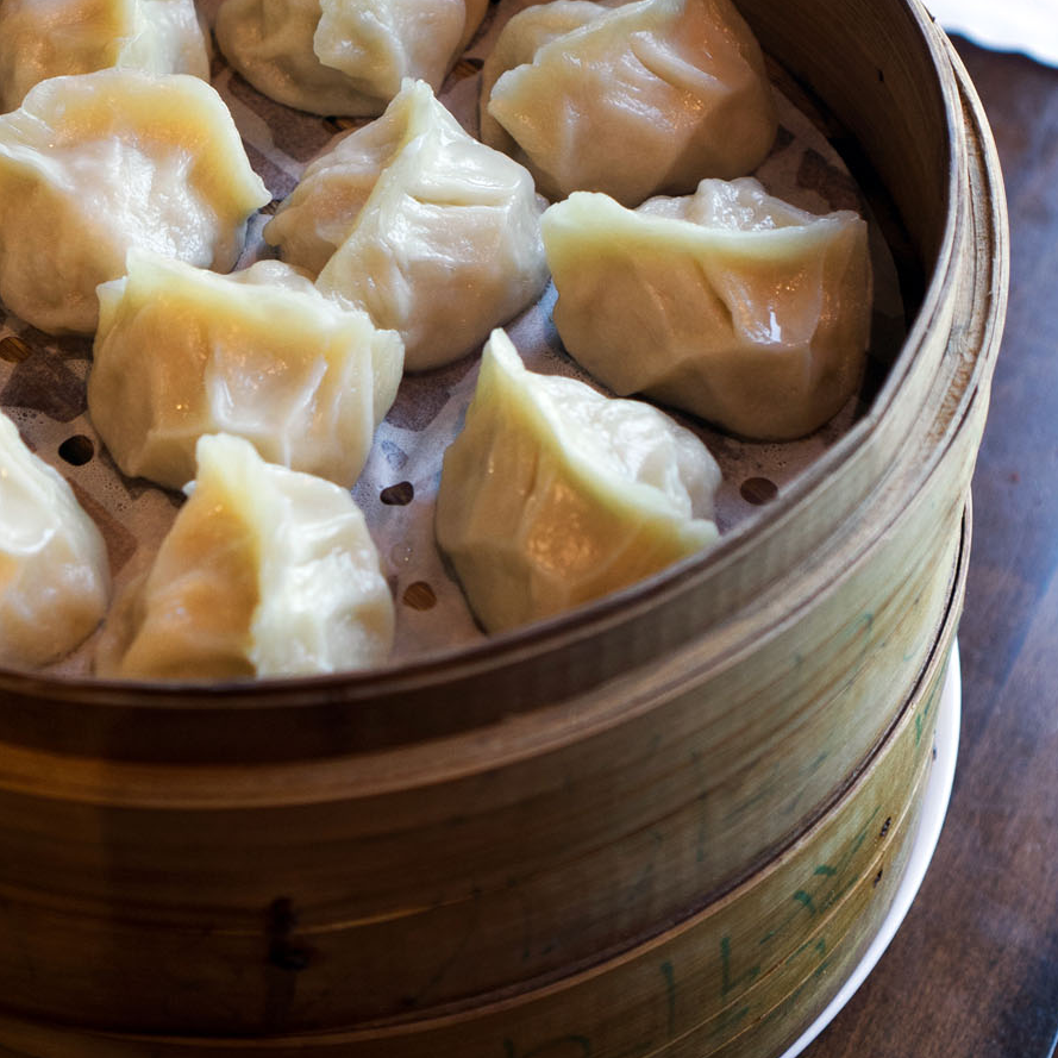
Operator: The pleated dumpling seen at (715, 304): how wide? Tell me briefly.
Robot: Just about 61 mm.
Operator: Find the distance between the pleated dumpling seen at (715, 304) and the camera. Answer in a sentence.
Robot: It's roughly 541 mm from the lens.
